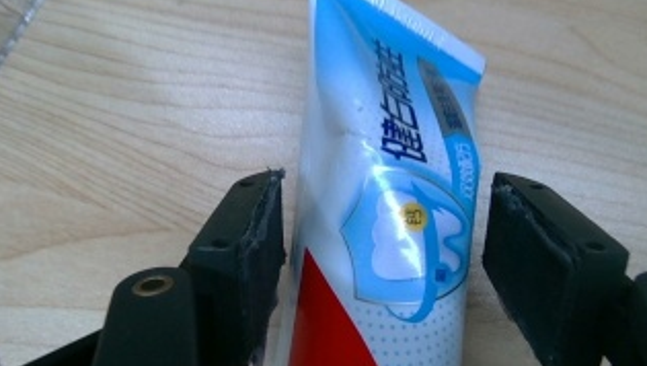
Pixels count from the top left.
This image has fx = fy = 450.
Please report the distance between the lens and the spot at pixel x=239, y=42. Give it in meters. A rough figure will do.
0.14 m.
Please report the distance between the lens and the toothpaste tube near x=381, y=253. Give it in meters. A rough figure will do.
0.08 m.
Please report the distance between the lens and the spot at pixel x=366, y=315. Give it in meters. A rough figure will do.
0.08 m.
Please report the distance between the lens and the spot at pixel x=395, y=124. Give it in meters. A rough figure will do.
0.09 m.
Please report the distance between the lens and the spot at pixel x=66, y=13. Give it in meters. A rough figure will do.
0.15 m.
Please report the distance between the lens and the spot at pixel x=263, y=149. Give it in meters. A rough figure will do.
0.13 m.
